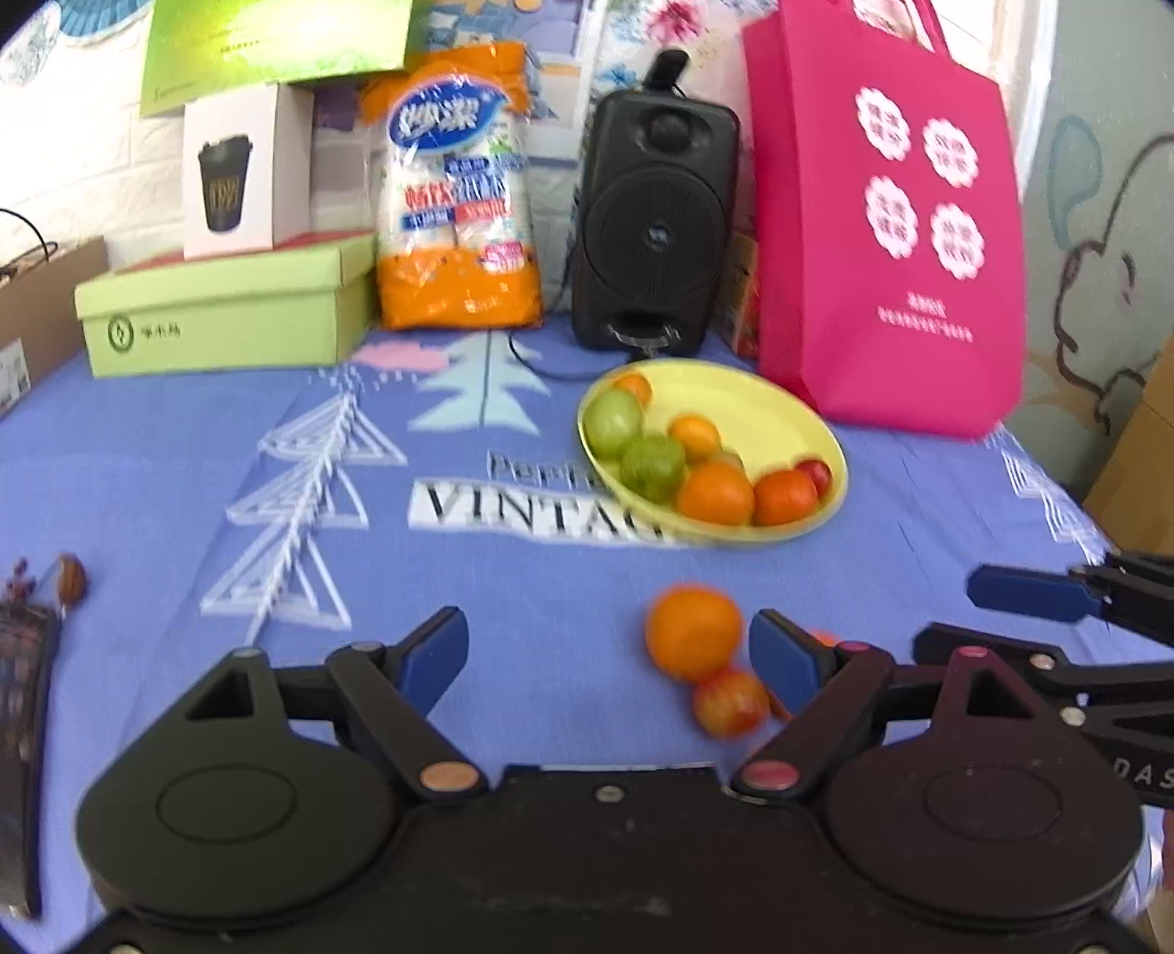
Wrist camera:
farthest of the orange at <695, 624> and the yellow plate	The yellow plate
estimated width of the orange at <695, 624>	4.0 cm
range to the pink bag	39.5 cm
